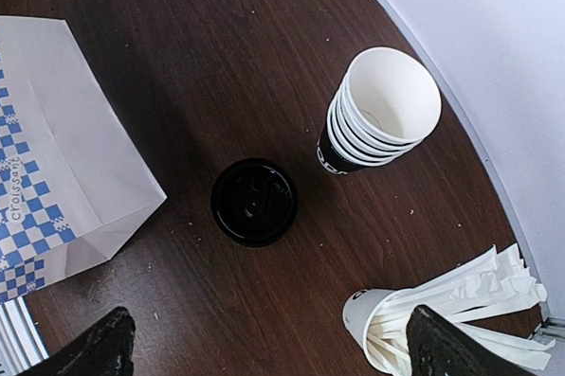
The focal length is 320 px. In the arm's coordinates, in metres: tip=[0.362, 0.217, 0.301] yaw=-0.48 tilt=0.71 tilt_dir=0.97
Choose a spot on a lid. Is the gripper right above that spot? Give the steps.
Lid: pixel (254, 195)
Spot straight below the gripper: (246, 273)
Error right in the picture ~ 0.008 m
Error up in the picture ~ 0.086 m
Picture right, in the arm's axes = (cos(yaw), sin(yaw)) = (cos(-0.48), sin(-0.48)) = (0.887, -0.462)
Picture up, in the arm's axes = (-sin(yaw), cos(yaw)) = (0.462, 0.887)
Move = error right * picture right + error up * picture up = 0.008 * (0.887, -0.462) + 0.086 * (0.462, 0.887) = (0.047, 0.073) m
New position = tip + move = (0.362, 0.217) + (0.047, 0.073) = (0.409, 0.290) m
Length of the move = sqrt(0.047**2 + 0.073**2) = 0.087 m
Lined up (within 0.02 m)? 0.087 >= 0.02, so no
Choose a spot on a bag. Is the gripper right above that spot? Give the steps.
Bag: pixel (58, 188)
Spot straight below the gripper: (246, 273)
Error right in the picture ~ -0.159 m
Error up in the picture ~ 0.071 m
Picture right, in the arm's axes = (cos(yaw), sin(yaw)) = (cos(-0.48), sin(-0.48)) = (0.887, -0.462)
Picture up, in the arm's axes = (-sin(yaw), cos(yaw)) = (0.462, 0.887)
Move = error right * picture right + error up * picture up = -0.159 * (0.887, -0.462) + 0.071 * (0.462, 0.887) = (-0.108, 0.136) m
New position = tip + move = (0.362, 0.217) + (-0.108, 0.136) = (0.254, 0.353) m
Length of the move = sqrt((-0.108)**2 + 0.136**2) = 0.174 m
Lined up (within 0.02 m)? 0.174 >= 0.02, so no
